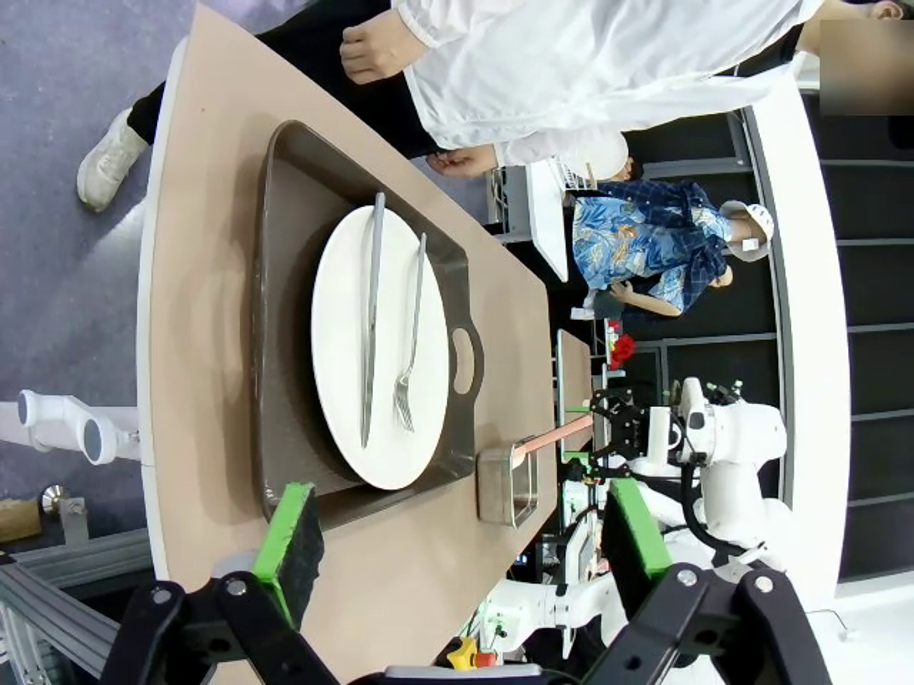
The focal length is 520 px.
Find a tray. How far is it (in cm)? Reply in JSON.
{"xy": [312, 184], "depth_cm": 39.6}
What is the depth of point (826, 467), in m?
3.621
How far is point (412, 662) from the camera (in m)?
0.494
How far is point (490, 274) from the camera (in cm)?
86.4
